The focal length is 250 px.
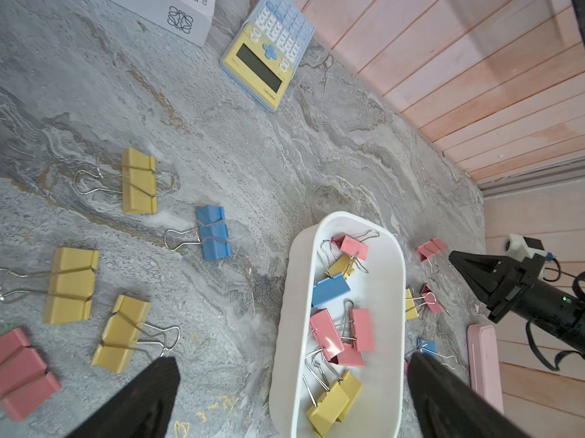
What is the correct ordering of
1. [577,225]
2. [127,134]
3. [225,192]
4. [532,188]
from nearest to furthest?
[127,134] → [225,192] → [577,225] → [532,188]

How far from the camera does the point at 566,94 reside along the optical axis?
1.455 feet

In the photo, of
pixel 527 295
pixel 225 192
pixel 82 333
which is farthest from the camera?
pixel 527 295

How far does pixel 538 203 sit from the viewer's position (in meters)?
0.634

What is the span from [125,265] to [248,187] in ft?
0.457

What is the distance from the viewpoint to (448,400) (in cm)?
6.9

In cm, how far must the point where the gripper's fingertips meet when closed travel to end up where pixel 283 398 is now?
17.1

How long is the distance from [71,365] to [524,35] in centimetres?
65.8

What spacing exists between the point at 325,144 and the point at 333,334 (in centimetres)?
24.5

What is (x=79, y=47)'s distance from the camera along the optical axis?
21.5 centimetres

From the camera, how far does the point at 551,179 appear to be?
1.998 feet

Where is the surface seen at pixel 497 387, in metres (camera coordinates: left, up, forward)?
(-0.443, -0.341, 0.522)

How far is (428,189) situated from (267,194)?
1.284ft

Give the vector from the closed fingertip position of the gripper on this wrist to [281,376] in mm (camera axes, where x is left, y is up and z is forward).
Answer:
(11, -95, 148)

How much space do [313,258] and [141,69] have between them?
239 millimetres

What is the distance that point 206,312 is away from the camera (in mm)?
242

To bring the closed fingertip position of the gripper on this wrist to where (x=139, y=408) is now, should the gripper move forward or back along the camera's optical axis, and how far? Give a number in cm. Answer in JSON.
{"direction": "back", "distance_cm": 2.5}

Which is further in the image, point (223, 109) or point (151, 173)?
point (223, 109)

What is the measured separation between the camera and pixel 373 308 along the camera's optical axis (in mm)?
344

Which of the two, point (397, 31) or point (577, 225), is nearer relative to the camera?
point (397, 31)

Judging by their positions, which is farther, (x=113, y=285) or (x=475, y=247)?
(x=475, y=247)

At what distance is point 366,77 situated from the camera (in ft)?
1.553

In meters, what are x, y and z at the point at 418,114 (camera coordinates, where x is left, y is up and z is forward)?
(-0.271, 0.211, 0.533)

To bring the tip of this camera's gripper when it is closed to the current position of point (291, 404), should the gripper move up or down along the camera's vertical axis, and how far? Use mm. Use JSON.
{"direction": "down", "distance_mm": 101}

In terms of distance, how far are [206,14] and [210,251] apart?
217 millimetres

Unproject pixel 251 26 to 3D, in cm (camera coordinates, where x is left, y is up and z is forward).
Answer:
(4.9, 21.7, 30.0)

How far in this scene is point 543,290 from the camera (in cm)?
32.9
